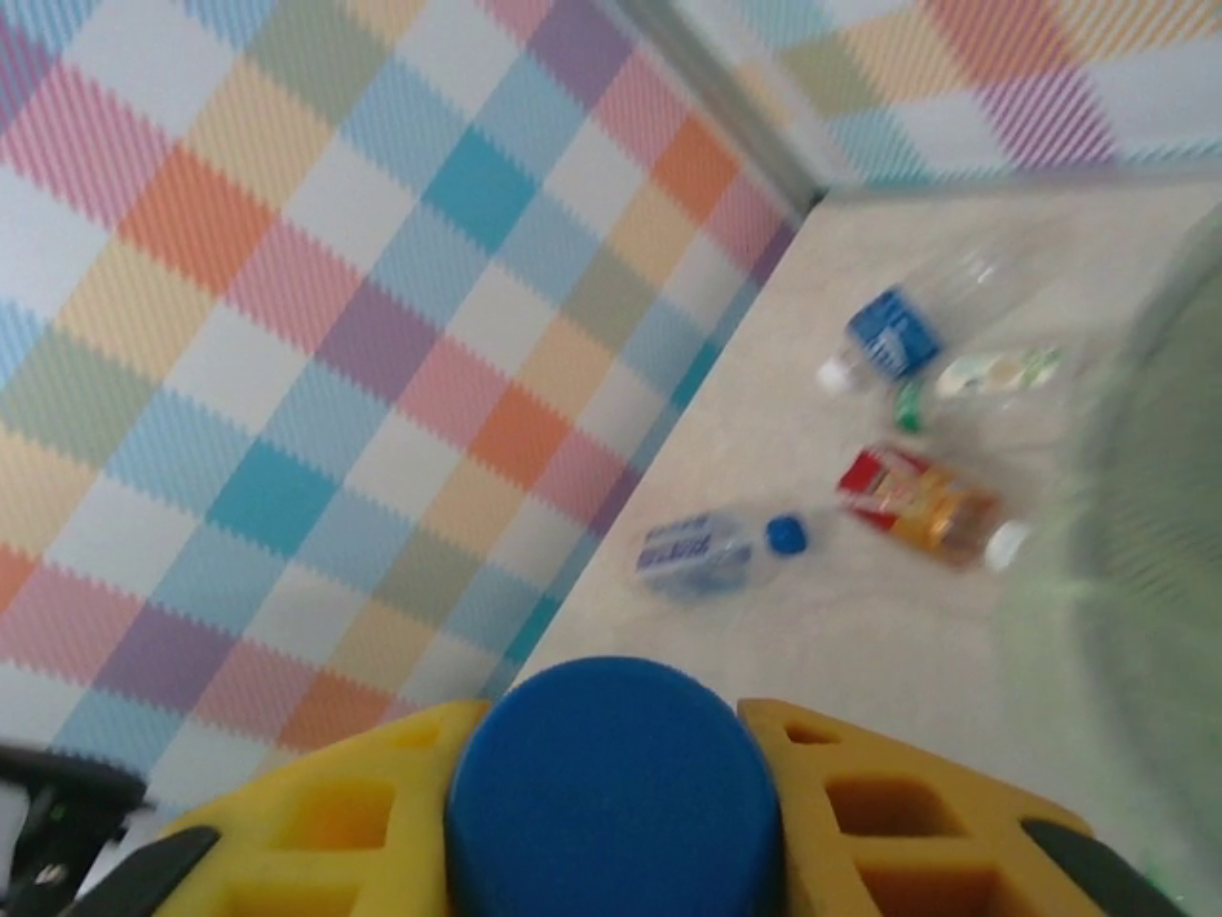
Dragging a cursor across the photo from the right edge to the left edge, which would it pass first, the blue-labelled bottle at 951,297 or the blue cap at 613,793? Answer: the blue-labelled bottle
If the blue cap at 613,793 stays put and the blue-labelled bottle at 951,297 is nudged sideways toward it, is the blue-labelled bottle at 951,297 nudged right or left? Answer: left
